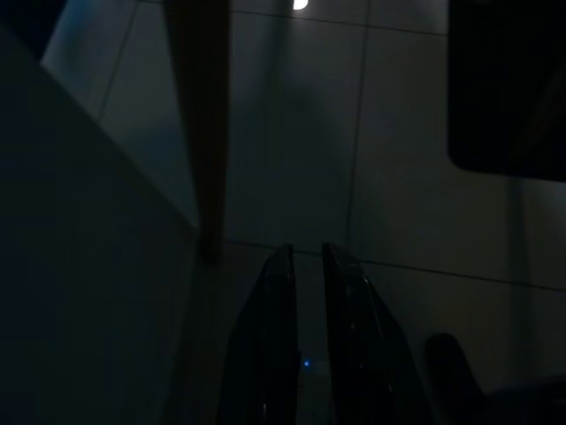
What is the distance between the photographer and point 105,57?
81.5 centimetres

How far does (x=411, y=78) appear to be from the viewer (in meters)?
0.83

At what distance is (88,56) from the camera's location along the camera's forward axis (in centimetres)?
81.9

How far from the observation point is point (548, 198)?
0.75 meters

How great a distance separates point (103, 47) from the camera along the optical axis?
822 mm

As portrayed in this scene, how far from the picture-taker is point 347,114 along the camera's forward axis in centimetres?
79.4

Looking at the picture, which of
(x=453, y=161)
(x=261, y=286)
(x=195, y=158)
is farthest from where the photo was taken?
(x=453, y=161)

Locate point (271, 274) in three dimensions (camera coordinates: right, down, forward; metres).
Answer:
(-0.003, 0.015, 0.086)

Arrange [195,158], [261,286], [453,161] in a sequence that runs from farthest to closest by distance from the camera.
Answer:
[453,161]
[195,158]
[261,286]

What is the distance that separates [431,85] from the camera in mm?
822

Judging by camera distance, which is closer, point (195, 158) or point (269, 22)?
point (195, 158)

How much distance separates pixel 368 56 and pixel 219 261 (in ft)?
1.94

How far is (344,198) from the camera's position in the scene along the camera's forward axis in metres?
0.73

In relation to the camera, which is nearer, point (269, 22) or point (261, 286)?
point (261, 286)

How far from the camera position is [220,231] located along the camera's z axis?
56.2 cm

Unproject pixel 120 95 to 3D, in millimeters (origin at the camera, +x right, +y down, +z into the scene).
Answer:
(-366, -267, 791)

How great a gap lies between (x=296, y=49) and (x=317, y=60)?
0.187 ft

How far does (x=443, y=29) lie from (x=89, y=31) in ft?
2.82

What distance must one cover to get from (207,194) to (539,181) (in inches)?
28.60

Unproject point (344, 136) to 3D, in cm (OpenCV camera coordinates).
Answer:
(13.5, -16.9, 77.7)

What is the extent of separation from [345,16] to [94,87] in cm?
61.8

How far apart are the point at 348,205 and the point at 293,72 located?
34.6 centimetres
